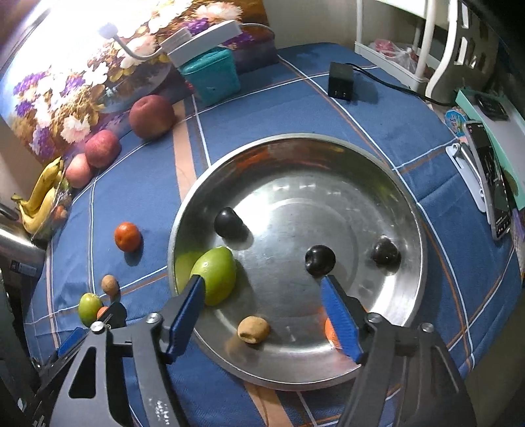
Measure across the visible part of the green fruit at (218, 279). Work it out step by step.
Real size ≈ 4.2 cm
Edges: (205, 253), (227, 296)
Apparent size = √((227 − 205)² + (296 − 253)²) = 48 px
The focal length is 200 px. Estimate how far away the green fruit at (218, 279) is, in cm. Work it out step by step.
Distance from the camera = focal length × real size / apparent size = 200 × 4.2 / 48 = 17.5 cm
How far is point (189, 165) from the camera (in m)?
0.242
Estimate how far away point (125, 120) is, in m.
0.299
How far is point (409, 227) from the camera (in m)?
0.149
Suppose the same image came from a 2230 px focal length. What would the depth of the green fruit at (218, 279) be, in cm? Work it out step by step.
Distance from the camera = focal length × real size / apparent size = 2230 × 4.2 / 48 = 195.1 cm
